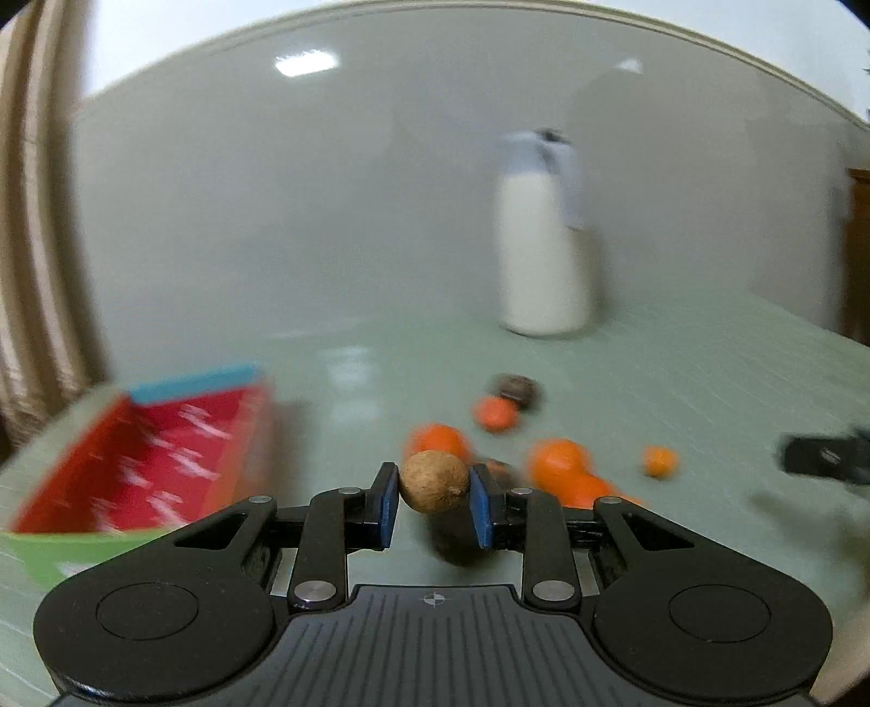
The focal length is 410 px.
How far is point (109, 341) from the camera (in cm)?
57.6
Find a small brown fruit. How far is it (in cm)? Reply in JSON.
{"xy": [433, 479], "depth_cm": 13.1}
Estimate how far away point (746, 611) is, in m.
0.043
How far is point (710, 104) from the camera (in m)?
0.494
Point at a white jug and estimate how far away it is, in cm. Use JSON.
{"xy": [542, 241], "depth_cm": 45.1}
